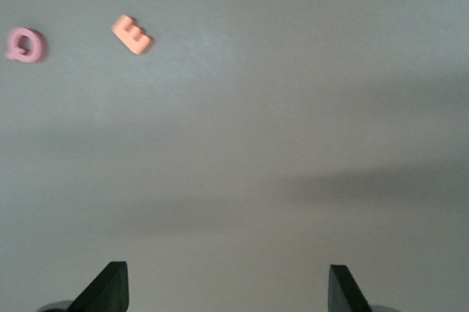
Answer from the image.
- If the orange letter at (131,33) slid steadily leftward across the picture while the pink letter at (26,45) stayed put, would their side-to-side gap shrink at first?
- yes
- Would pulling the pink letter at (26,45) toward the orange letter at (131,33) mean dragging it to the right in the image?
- yes
